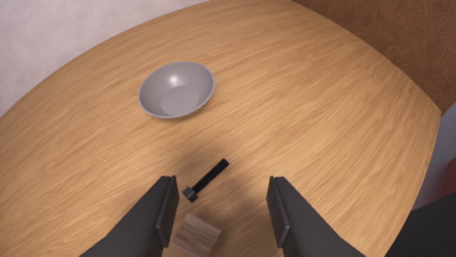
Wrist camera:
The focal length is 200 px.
**Question:** What depth would a depth sensor at the camera report for the bowl at x=176, y=90 (cm)? A rough figure will do.
**Answer:** 32cm

**Question:** What is the Euclidean distance from the gripper fingertips to the point at x=236, y=106 (cm)? A rough figure will do.
**Answer:** 23cm

**Question:** In 3D, how far are the fingertips from the cube at x=197, y=236 (cm)? A rough figure will do.
**Answer:** 12cm

**Question:** Along the line the hand is pointing, how far ahead of the fingertips does the bolt at x=204, y=181 lie (cm)? A rough figure will do.
**Answer:** 12cm

